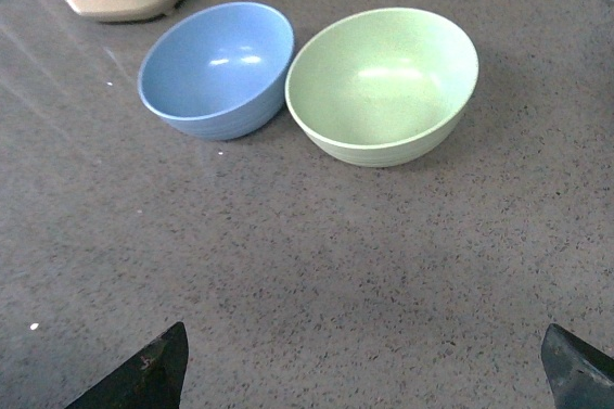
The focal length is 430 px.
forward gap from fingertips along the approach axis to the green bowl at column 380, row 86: 30.2 cm
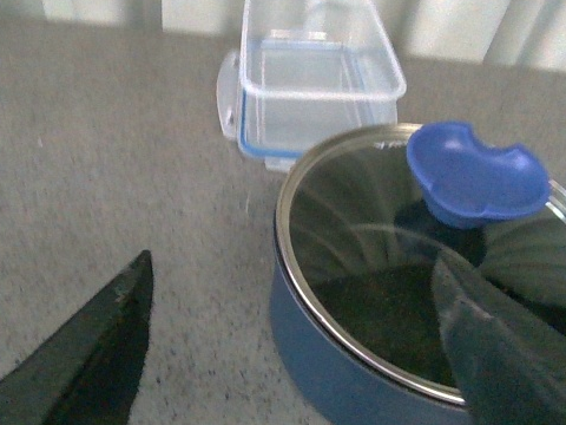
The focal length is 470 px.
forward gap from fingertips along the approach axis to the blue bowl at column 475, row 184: 11.5 cm
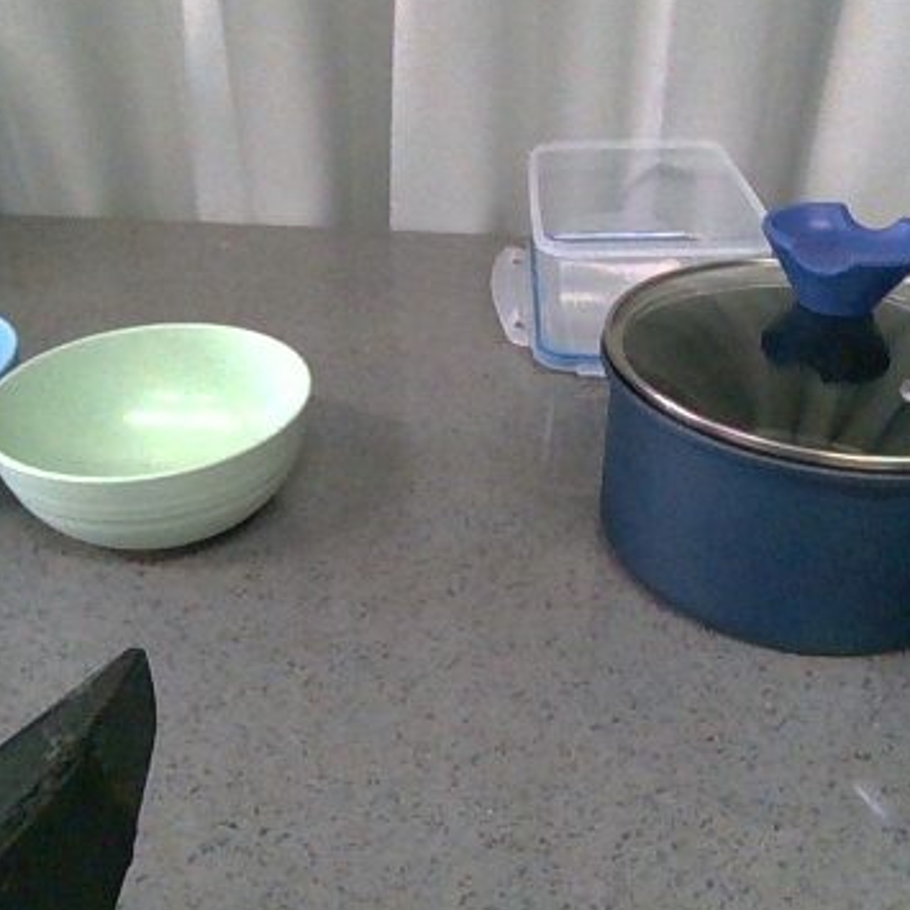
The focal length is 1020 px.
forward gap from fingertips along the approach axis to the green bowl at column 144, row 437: 34.4 cm
